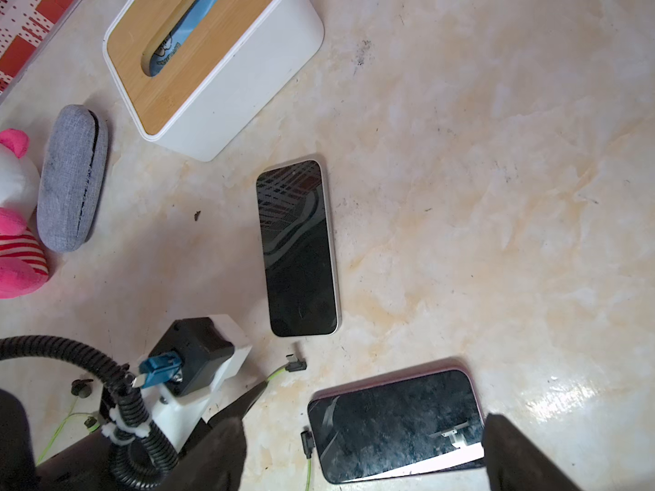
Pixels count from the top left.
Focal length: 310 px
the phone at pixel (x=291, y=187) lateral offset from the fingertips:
0.066 m to the left
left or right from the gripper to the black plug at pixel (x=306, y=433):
left
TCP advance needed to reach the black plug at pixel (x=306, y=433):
0.130 m
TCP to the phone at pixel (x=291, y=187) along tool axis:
0.224 m
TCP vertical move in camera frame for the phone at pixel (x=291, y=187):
up
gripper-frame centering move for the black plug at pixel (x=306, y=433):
0.052 m to the left, 0.168 m down
